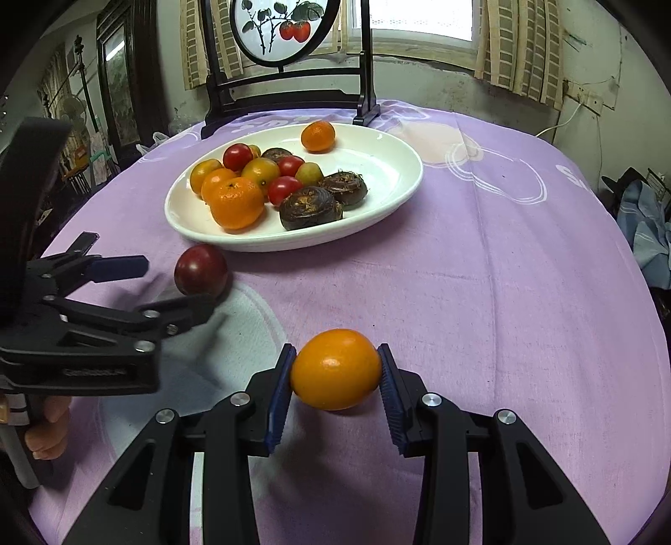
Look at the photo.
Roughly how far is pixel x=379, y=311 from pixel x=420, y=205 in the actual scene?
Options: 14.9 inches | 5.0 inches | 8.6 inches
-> 5.0 inches
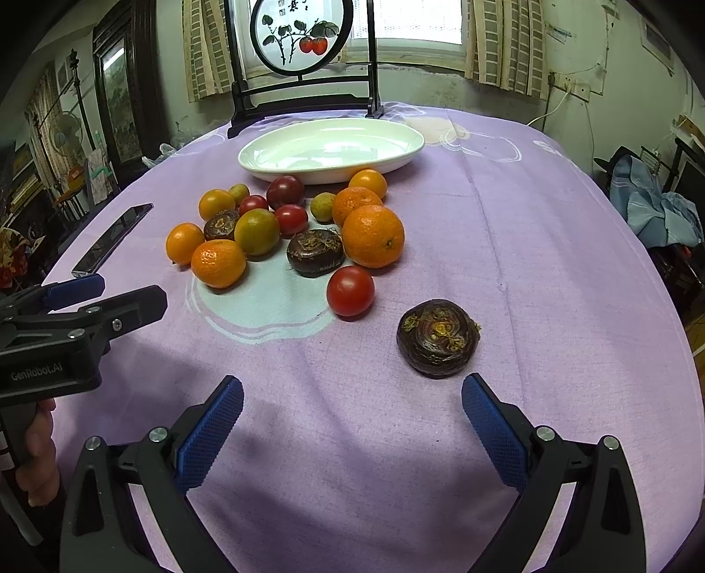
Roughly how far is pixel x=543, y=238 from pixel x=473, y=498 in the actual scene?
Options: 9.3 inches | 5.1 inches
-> 9.3 inches
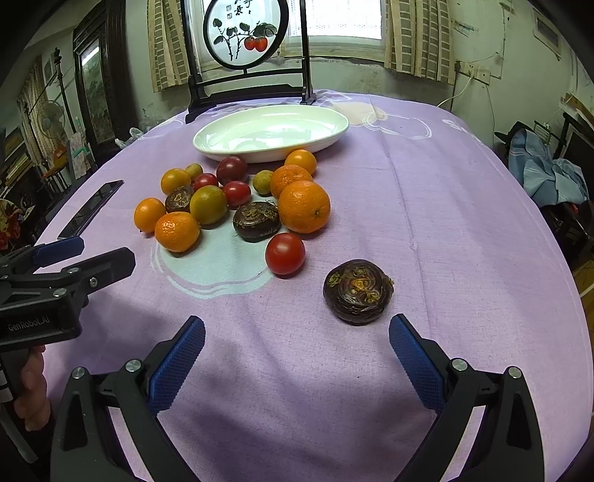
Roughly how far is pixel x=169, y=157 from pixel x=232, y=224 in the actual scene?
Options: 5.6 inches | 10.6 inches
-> 10.6 inches
